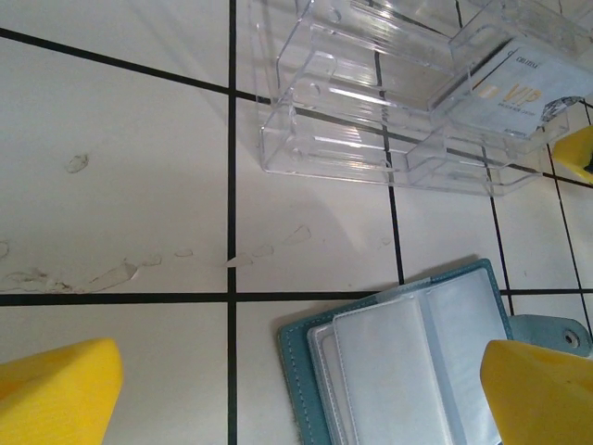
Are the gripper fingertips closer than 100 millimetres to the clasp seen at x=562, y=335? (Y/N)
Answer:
N
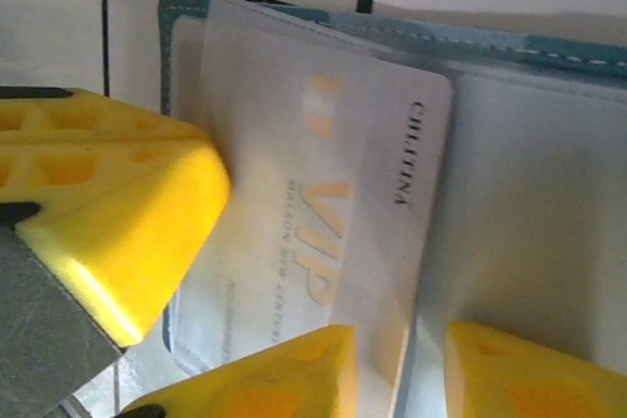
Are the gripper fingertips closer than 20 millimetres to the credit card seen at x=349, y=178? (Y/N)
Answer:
N
